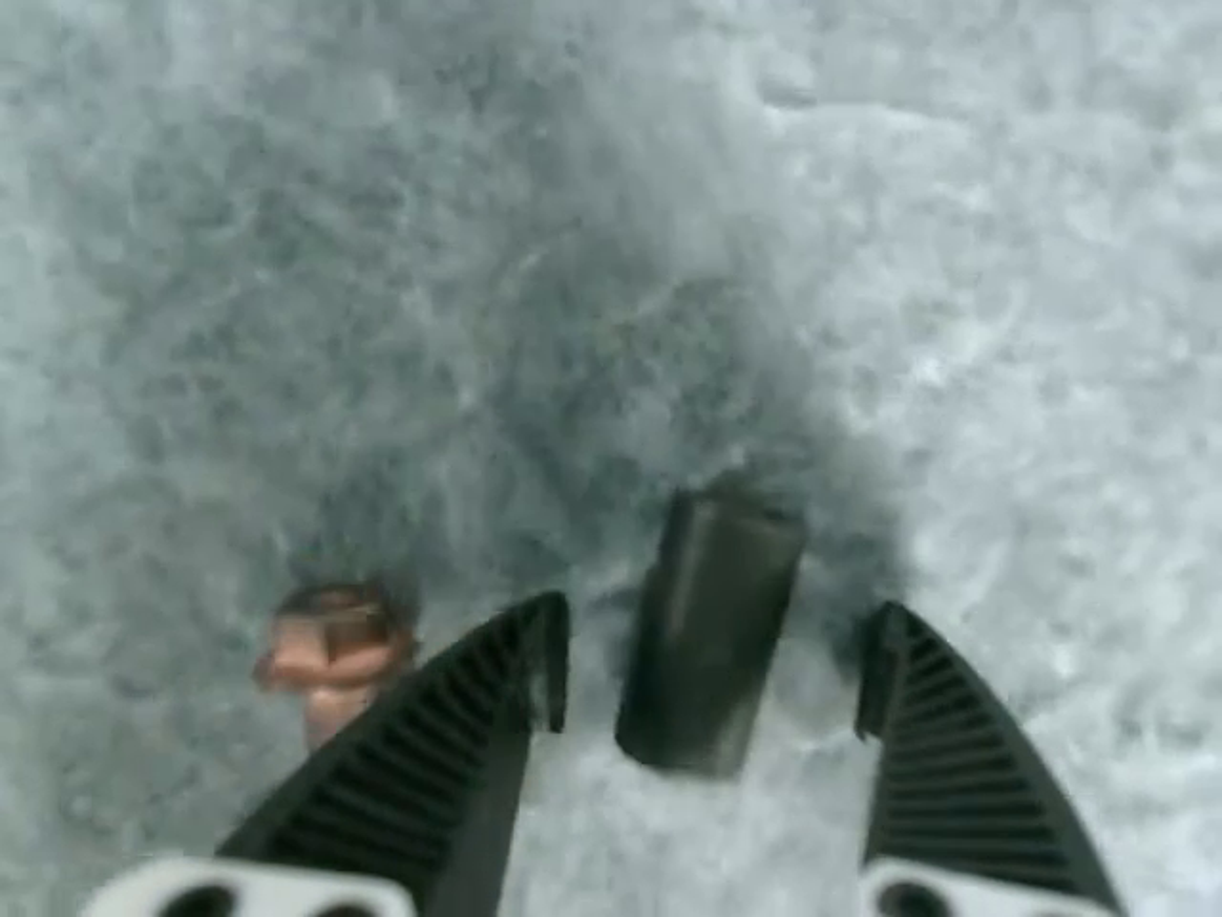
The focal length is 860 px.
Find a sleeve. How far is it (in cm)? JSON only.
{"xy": [711, 660], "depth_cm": 11.1}
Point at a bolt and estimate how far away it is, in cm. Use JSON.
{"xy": [331, 652], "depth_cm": 11.2}
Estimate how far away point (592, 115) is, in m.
0.118
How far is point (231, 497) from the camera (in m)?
0.122
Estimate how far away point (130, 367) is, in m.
0.122
